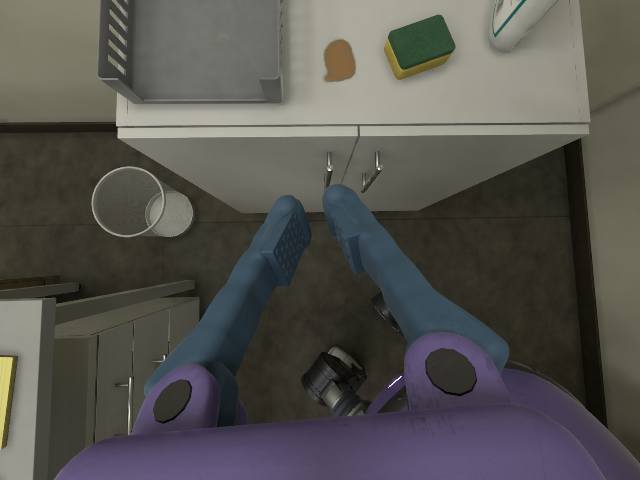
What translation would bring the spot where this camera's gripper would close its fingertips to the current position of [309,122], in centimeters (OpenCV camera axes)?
(-1.6, -18.2, 28.5)

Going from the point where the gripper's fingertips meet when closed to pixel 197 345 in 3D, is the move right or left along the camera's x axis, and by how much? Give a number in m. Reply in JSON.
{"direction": "left", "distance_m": 0.035}

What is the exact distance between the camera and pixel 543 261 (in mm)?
1228

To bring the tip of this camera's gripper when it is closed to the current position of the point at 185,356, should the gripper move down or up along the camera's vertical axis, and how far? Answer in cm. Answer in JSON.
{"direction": "down", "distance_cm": 4.8}

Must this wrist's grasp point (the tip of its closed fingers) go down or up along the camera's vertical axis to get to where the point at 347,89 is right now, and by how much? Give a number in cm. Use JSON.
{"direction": "up", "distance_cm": 24.0}

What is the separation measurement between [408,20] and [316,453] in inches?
23.39

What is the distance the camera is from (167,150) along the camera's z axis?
1.519ft

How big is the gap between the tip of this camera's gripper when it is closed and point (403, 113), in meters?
0.38

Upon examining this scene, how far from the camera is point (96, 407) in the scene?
0.59 meters

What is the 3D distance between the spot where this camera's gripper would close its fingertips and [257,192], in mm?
678

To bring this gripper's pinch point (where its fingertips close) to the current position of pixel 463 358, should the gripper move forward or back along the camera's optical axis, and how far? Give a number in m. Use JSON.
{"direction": "back", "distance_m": 0.083}

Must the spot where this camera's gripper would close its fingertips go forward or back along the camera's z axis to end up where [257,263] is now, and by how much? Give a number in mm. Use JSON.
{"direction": "back", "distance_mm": 35}

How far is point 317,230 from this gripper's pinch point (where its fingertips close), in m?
1.08

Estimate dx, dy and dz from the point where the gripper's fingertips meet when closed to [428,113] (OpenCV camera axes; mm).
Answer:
(185, -200, 291)

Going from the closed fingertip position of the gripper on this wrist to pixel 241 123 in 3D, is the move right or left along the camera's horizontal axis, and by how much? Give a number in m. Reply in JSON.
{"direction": "left", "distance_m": 0.128}

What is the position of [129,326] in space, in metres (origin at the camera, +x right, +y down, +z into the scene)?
(-0.534, 0.242, 0.705)

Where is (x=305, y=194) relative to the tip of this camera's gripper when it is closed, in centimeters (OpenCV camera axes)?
(-4.5, -13.2, 67.5)

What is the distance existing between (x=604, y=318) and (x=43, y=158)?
268.7 centimetres

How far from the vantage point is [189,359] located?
0.07 m

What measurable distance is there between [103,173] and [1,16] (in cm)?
65.1
